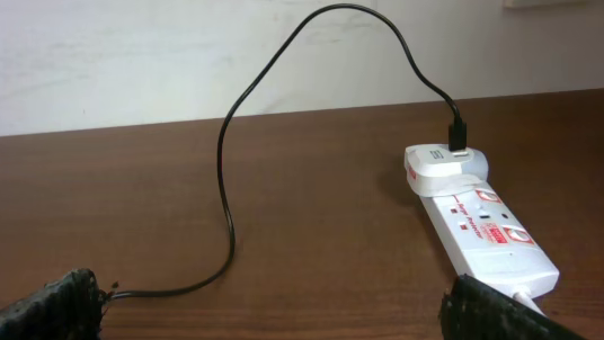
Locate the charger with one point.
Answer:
[220,169]

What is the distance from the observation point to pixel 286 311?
0.947 feet

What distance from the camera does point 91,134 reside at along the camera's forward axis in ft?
1.948

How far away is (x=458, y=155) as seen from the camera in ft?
1.168

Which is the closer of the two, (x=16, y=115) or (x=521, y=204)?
(x=521, y=204)

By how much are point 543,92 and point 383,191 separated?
407 mm

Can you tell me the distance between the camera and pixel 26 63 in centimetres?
55.2

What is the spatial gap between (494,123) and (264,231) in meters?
0.384

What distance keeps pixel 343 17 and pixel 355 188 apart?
28.0cm

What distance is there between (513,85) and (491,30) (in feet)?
0.340

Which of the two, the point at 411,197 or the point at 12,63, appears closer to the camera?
the point at 411,197

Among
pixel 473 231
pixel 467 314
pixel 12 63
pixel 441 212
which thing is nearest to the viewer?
pixel 467 314

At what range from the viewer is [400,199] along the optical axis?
401 mm

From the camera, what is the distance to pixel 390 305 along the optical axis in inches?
11.42

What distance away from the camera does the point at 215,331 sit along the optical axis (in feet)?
0.903

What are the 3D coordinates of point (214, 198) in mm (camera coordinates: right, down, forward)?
(-102, 33, 420)

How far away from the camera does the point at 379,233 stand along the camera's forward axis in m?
0.358

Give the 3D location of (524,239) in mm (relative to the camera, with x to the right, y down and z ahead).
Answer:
(179, 56, 309)
